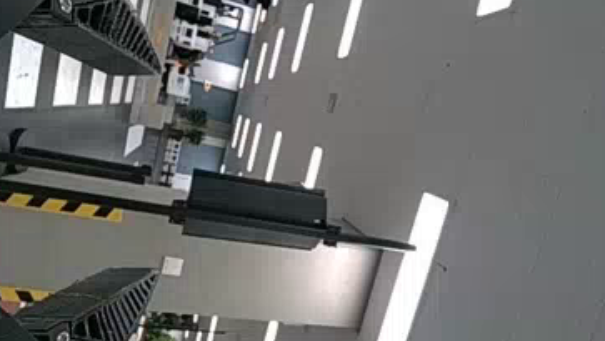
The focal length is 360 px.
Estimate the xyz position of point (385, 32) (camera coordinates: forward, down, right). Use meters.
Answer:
(3.431, -1.309, 0.783)

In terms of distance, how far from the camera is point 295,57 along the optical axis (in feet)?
21.01

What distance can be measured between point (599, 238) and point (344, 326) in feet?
6.21

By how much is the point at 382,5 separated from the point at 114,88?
11.264 feet

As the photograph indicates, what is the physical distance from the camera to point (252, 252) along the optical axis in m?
2.50

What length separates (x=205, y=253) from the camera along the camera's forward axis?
2.41m

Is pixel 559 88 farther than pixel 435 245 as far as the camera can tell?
No

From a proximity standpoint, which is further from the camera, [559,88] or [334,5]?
[334,5]

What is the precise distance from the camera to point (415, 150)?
267.0cm

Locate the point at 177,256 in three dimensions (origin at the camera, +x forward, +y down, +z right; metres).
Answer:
(2.356, 0.576, -0.830)

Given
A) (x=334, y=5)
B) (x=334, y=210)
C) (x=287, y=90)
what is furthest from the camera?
(x=287, y=90)

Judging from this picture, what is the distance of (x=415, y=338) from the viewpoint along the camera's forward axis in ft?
7.45

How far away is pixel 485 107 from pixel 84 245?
2.56 m

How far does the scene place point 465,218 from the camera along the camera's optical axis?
2091 millimetres

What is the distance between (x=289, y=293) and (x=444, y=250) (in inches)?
44.45

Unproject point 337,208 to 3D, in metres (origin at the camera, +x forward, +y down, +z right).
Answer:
(3.722, 0.394, 0.354)

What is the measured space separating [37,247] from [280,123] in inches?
191.24

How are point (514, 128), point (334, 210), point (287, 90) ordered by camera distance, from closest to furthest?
point (514, 128)
point (334, 210)
point (287, 90)

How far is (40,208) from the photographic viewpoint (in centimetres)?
206.9

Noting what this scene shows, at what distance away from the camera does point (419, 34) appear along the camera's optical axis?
9.554 ft

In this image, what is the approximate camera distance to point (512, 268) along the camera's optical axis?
1757 mm

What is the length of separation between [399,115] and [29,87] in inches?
105.93

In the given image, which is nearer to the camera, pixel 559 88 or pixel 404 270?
pixel 559 88
